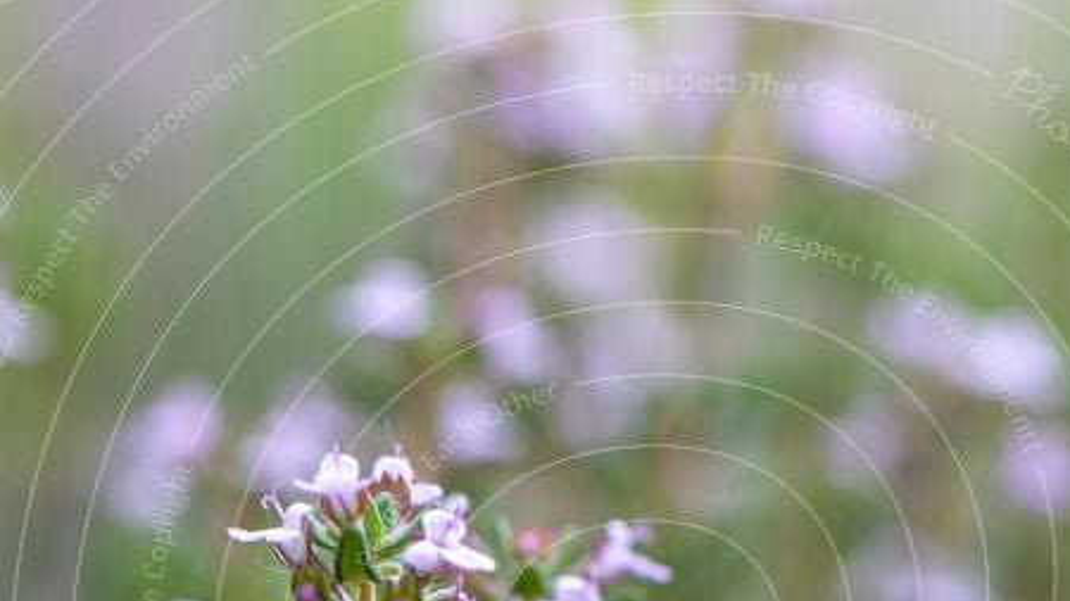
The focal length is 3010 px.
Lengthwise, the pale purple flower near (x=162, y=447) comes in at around two centimetres.
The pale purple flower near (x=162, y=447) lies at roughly thirty-three centimetres from the camera.
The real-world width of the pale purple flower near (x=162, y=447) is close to one centimetre.
